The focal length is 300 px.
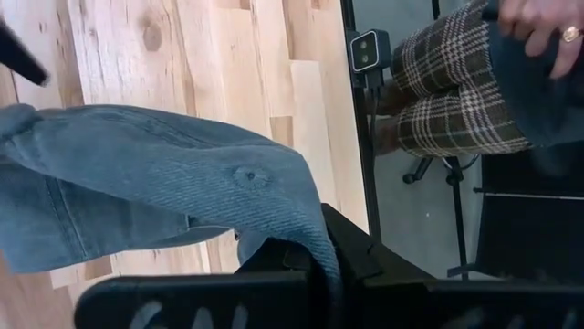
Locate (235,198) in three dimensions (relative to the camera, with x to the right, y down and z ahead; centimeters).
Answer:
(-1.4, 0.8, 7.3)

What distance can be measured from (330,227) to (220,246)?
265 mm

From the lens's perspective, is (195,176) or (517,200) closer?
(195,176)

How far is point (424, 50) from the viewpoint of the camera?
744 millimetres

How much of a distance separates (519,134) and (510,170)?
1308mm

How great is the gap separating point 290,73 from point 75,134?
0.313m

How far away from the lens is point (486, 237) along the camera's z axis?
74.87 inches

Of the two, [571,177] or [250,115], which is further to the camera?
[571,177]

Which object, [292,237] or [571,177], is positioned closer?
[292,237]

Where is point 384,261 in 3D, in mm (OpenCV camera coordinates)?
(20, 21, 65)

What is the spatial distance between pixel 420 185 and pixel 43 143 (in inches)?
69.71

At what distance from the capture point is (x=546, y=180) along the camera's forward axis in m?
1.557

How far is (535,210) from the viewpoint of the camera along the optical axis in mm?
1649

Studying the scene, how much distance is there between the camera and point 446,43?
27.03 inches

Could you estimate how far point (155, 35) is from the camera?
11.65 inches

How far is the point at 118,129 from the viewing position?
0.087m

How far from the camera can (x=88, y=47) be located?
10.55 inches

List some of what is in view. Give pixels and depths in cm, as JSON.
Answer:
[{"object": "grey hat", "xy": [164, 197], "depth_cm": 7.4}]
